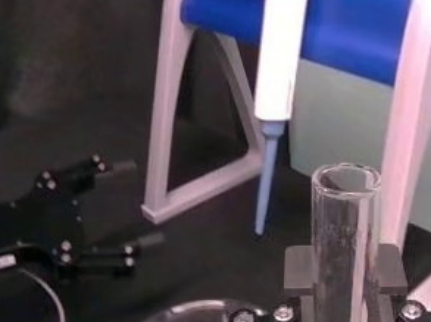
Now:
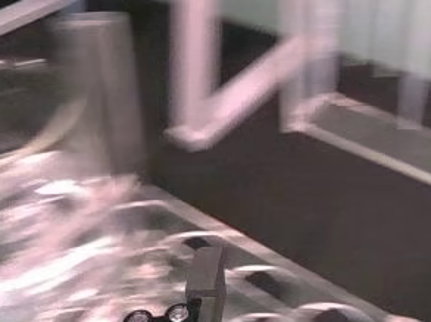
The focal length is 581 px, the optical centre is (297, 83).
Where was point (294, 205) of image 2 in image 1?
out of view
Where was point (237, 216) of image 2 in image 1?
out of view
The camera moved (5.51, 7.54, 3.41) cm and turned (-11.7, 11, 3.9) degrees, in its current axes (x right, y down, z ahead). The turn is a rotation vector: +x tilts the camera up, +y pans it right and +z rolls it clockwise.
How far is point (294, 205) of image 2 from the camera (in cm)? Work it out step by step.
Same point in image 1: out of view, so can't triangulate
Depth ≈ 38.2 cm
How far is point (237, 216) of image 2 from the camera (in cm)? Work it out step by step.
Same point in image 1: out of view, so can't triangulate
Depth ≈ 37.4 cm
